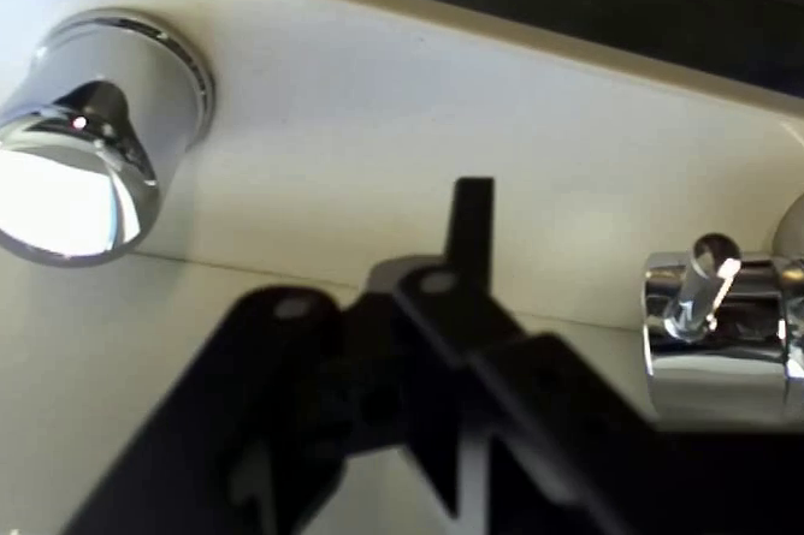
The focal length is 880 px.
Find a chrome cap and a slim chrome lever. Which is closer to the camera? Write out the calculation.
Chrome cap: pixel (83, 138), depth ≈ 19.1 cm
Slim chrome lever: pixel (711, 285), depth ≈ 22.7 cm
Comparison: 19.1 < 22.7
Closer to the camera: chrome cap
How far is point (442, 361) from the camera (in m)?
0.102
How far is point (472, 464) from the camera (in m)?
0.101
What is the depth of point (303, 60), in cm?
24.9
